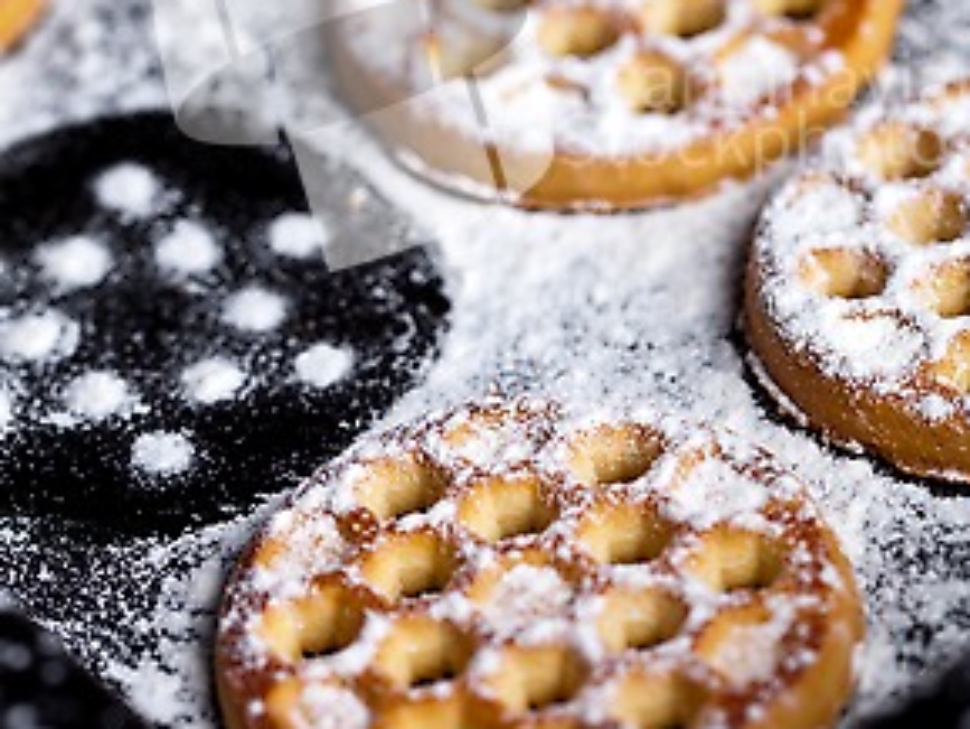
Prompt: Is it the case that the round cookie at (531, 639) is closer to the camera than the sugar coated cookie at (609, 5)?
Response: yes

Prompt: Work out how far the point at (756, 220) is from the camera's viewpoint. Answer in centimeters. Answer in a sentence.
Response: The depth of the point at (756, 220) is 40.6 centimeters.

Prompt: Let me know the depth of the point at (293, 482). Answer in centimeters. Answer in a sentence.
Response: The point at (293, 482) lies at roughly 39.3 centimeters from the camera.

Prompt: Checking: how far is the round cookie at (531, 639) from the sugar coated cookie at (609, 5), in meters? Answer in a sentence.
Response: The segment joining the round cookie at (531, 639) and the sugar coated cookie at (609, 5) has a length of 0.091 meters.

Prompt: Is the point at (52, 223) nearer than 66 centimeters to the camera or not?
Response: yes

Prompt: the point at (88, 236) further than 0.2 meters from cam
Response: yes

